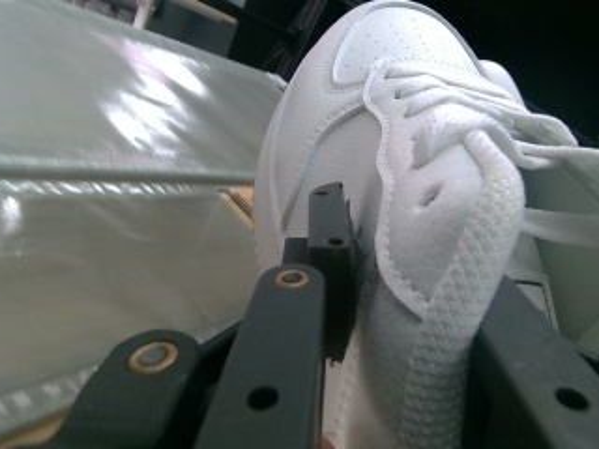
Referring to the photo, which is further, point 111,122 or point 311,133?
point 111,122

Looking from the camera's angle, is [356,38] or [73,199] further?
[73,199]

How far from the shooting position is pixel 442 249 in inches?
2.82

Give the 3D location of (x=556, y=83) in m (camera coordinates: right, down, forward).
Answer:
(0.752, -0.414, 1.117)

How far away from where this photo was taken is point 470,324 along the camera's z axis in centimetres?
6.5

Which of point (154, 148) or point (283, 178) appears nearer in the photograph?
point (283, 178)

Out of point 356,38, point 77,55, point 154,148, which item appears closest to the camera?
point 356,38

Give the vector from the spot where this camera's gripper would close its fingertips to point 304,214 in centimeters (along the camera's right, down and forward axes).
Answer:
(-1.3, 0.1, 2.7)

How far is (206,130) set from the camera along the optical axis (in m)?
0.804

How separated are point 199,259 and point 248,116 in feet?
1.864

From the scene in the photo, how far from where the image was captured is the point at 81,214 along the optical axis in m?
0.458

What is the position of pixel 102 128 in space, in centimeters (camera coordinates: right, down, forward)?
(-28.7, -14.1, 62.0)

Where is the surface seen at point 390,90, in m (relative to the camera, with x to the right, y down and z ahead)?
(0.029, -0.043, 0.128)

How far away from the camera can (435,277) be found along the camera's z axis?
0.233 feet

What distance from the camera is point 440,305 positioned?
6.7 centimetres

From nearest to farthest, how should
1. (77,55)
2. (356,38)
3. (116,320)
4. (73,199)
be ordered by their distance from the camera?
(356,38), (116,320), (73,199), (77,55)

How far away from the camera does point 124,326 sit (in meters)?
0.369

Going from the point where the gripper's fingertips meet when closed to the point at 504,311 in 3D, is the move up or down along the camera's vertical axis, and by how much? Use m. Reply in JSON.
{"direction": "down", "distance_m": 0.019}

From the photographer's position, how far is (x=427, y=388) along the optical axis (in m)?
0.066

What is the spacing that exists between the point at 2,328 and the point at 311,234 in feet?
1.078

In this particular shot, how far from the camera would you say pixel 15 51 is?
0.679 metres

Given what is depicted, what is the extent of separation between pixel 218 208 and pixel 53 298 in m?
0.275

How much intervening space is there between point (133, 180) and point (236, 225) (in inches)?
5.74

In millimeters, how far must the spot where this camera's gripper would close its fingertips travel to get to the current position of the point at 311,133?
47

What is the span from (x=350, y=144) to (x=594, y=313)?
8.8 centimetres

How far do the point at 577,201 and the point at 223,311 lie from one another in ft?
1.252

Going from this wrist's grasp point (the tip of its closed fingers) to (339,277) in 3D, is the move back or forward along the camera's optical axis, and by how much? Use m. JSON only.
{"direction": "back", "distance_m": 0.022}
